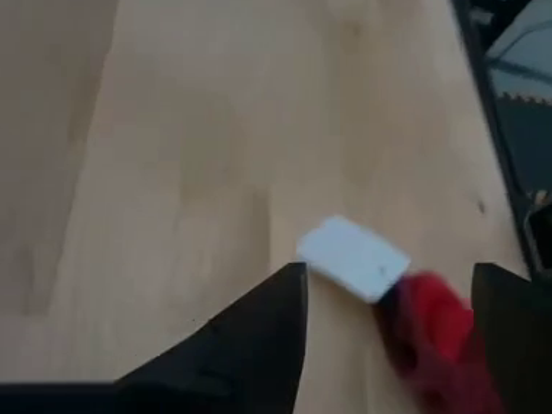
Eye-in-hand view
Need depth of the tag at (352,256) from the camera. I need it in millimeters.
228
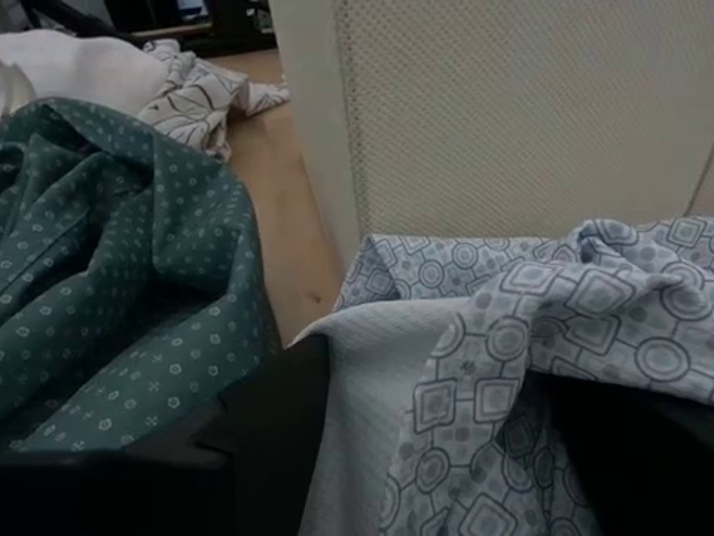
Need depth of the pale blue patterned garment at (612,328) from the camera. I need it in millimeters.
71
